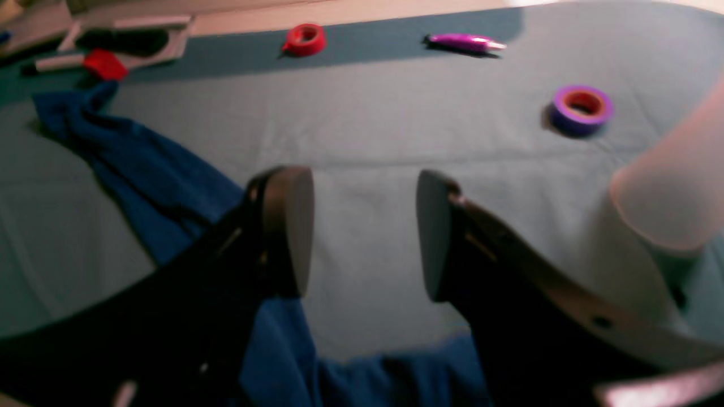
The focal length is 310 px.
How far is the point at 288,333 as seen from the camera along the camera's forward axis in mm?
221

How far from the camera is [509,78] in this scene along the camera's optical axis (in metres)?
0.342

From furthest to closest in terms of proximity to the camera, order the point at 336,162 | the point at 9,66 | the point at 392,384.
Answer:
1. the point at 9,66
2. the point at 336,162
3. the point at 392,384

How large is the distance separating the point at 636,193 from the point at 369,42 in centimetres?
31.9

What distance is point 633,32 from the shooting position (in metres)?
0.372

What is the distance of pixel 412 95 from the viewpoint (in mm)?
338

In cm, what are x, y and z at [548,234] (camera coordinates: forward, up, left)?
(25.3, -2.5, -15.2)

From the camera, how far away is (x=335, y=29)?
404mm

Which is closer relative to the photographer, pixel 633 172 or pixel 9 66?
pixel 633 172

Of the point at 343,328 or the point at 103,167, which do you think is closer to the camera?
the point at 343,328

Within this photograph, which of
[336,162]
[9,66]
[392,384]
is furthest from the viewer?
[9,66]

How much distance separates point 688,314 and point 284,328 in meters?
0.289

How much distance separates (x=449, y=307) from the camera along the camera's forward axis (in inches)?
9.04

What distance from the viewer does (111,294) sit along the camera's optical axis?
25.6 cm

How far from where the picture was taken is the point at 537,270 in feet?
0.208

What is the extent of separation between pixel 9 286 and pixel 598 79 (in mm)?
608

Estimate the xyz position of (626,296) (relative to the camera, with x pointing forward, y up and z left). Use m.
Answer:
(0.226, -0.068, -0.194)

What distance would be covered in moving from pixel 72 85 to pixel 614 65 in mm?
663

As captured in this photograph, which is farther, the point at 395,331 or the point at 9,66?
the point at 9,66

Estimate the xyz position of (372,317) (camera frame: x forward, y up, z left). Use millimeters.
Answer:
(230, -84, -7)

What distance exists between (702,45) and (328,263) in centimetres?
49.6

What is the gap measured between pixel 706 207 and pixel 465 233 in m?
0.238

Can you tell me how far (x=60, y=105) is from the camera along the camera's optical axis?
1.210ft
